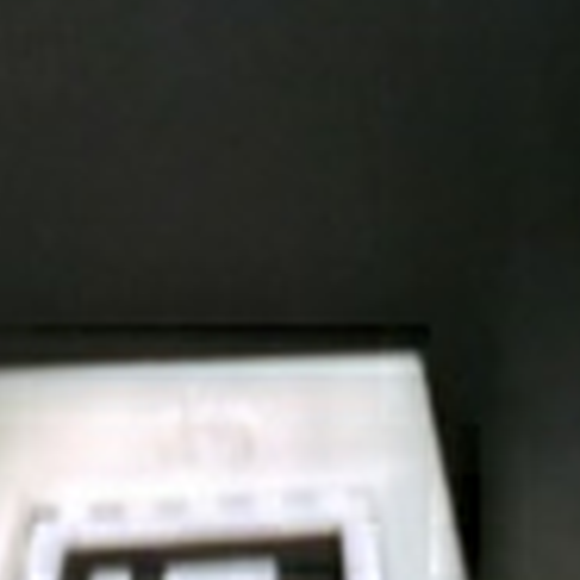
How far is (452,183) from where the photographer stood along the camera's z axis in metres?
0.091

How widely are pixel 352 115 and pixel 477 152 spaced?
0.012 m

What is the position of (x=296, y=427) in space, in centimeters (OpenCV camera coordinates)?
(0.0, 0.6, 7.9)

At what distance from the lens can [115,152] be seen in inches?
3.59

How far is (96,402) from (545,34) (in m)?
0.044

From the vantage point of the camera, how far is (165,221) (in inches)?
3.63

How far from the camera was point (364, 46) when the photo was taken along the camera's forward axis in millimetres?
89

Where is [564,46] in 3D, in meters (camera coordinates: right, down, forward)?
(0.025, -0.012, 0.088)

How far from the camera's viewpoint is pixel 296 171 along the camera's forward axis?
0.091m

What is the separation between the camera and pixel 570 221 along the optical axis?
3.60 inches

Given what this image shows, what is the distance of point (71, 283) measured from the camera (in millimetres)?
93

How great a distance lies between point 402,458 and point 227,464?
1.4 cm

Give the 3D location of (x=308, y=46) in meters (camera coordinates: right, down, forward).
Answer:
(0.002, -0.012, 0.089)

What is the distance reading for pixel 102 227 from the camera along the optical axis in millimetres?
92

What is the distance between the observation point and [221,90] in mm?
90

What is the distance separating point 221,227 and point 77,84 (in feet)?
0.050

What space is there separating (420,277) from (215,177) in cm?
2.0
